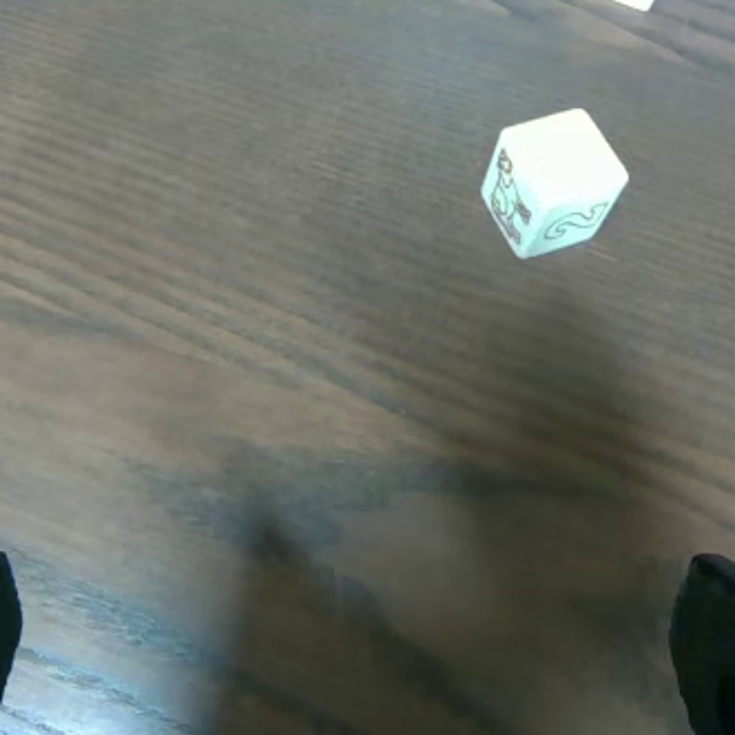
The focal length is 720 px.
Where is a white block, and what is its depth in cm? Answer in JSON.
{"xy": [558, 178], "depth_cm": 20.8}
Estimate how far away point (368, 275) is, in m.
0.225
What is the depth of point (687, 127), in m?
0.260
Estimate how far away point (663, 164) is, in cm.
25.2
